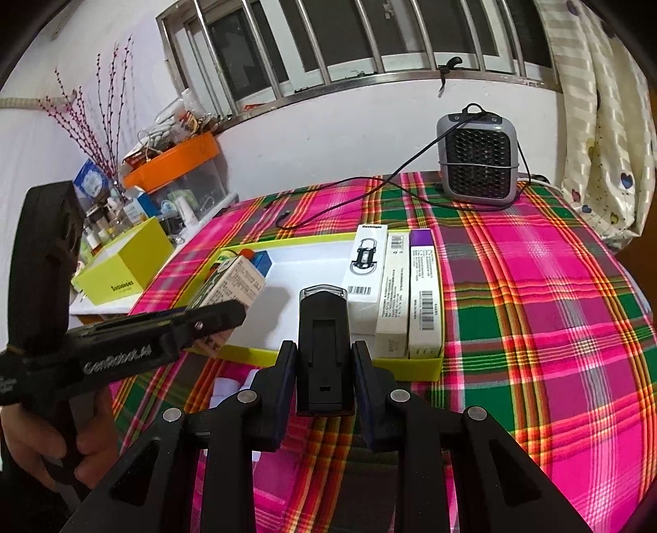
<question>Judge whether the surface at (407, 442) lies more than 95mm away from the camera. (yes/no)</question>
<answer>No</answer>
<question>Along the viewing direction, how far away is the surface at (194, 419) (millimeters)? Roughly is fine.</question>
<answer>Roughly 67mm</answer>
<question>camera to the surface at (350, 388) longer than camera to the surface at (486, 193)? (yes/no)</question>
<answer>No</answer>
